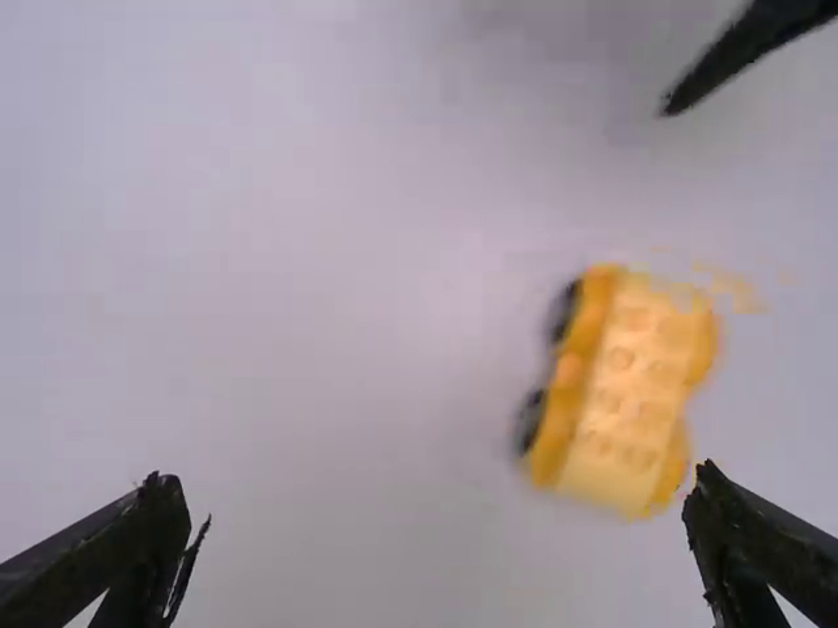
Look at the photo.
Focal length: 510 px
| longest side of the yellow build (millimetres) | 86 |
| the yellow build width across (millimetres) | 49 |
